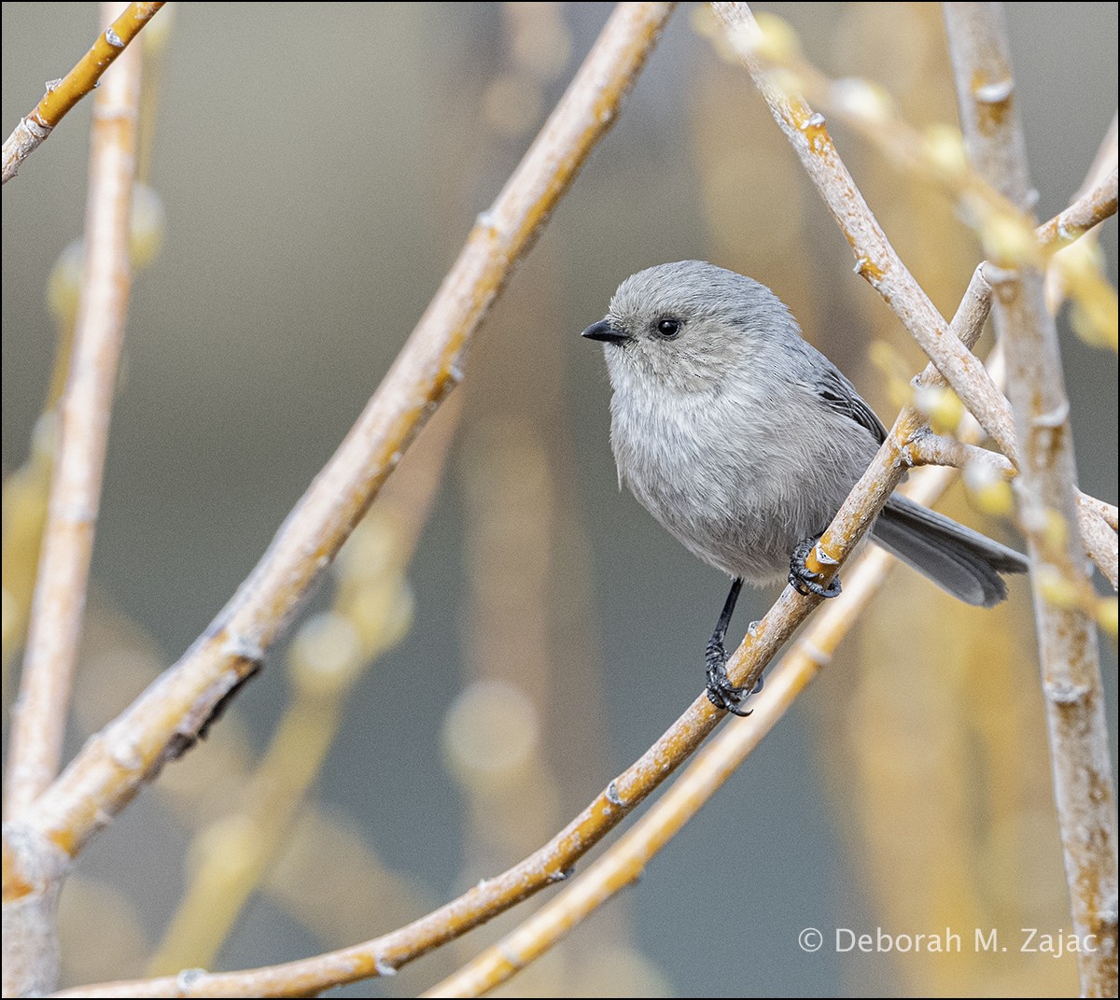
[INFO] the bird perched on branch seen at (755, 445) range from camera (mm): 321
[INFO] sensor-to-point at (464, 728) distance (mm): 356
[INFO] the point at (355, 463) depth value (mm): 269
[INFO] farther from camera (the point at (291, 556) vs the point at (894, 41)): point at (894, 41)
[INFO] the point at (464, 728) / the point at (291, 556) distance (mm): 93
